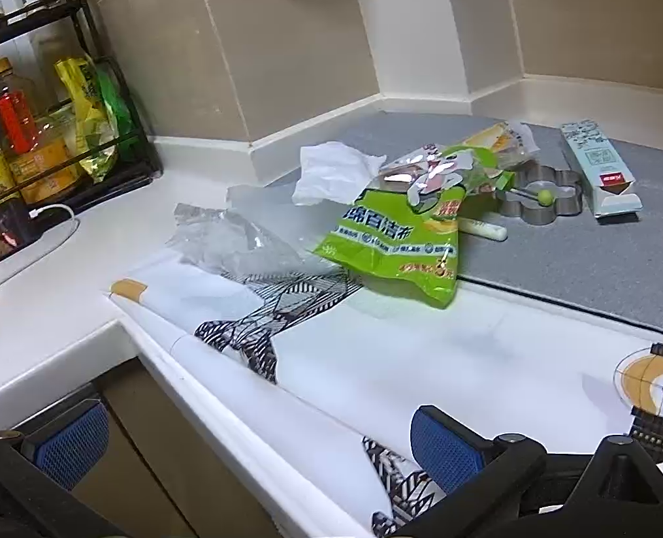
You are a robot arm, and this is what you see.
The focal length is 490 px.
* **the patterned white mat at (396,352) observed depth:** 0.264 metres
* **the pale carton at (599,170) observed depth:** 0.361 metres
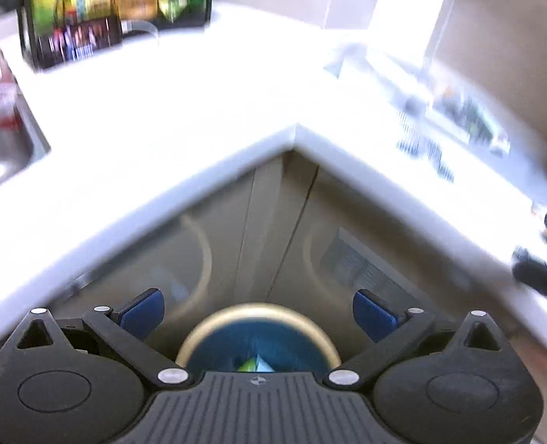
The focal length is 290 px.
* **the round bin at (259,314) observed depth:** 0.516 metres
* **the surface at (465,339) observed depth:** 0.070 metres
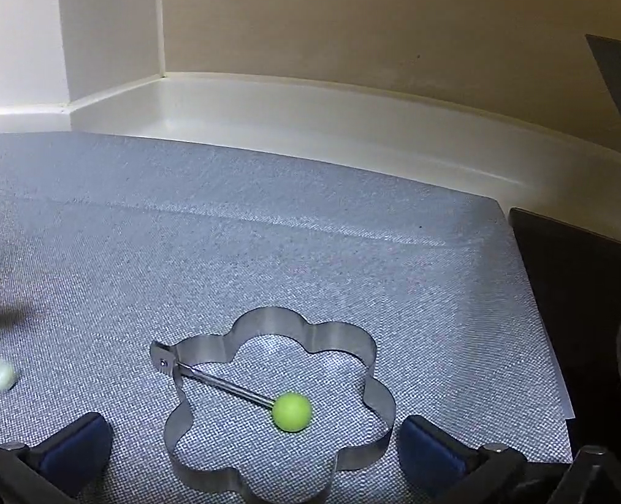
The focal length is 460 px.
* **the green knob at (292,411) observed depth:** 0.148 metres
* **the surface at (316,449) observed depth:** 0.139 metres
